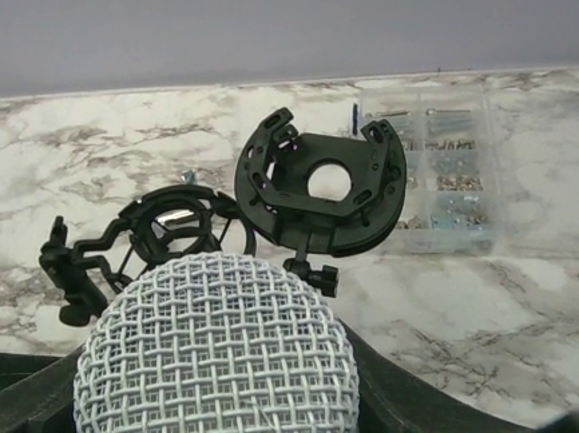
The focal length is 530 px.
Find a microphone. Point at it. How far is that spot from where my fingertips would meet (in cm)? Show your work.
Where the fingertips would meet: pixel (229, 326), depth ≈ 14.9 cm
Microphone: pixel (215, 380), depth ≈ 8.0 cm
Ahead = object depth - fingertip depth = 8.0 - 14.9 = -6.9 cm
Right of the fingertips ≈ 0.1 cm
Down from the fingertips ≈ -0.1 cm
Distance = sqrt(ahead^2 + right^2 + down^2) = sqrt((-6.9)^2 + 0.1^2 + (-0.1)^2) = 6.9 cm
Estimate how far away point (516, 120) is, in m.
0.590
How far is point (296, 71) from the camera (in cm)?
68.0
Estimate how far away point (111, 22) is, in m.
0.644
